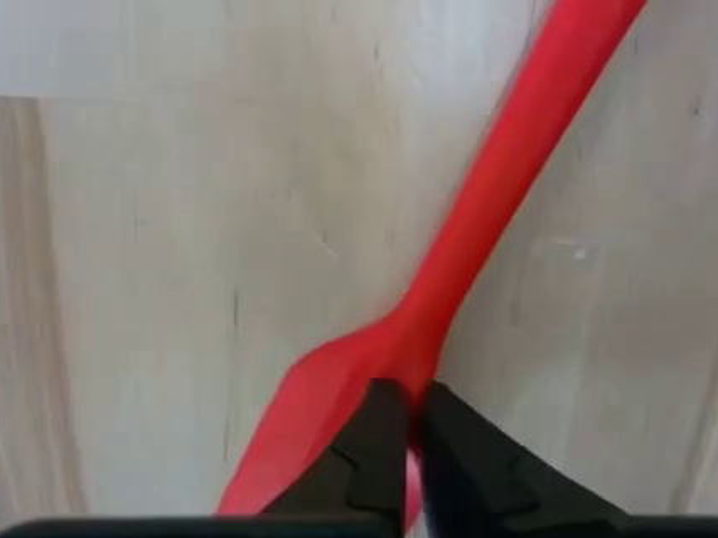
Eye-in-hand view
Operator: From the wrist camera's point of view, how high or low is the red spatula near (474, 238) relative to the gripper's aim?
Robot: 3.7 cm up in the wrist view.
Operator: What distance separates the red spatula near (474, 238) from the camera?
Robot: Depth: 8.1 cm.
